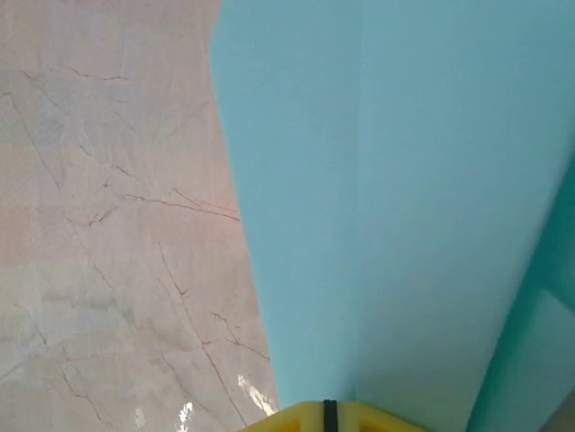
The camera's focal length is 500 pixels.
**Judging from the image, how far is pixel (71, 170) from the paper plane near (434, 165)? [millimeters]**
141

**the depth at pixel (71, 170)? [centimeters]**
17.7

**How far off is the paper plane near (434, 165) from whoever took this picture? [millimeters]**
75

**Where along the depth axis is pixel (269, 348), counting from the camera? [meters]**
0.107

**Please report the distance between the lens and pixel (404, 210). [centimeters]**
7.9

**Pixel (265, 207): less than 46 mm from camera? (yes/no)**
no

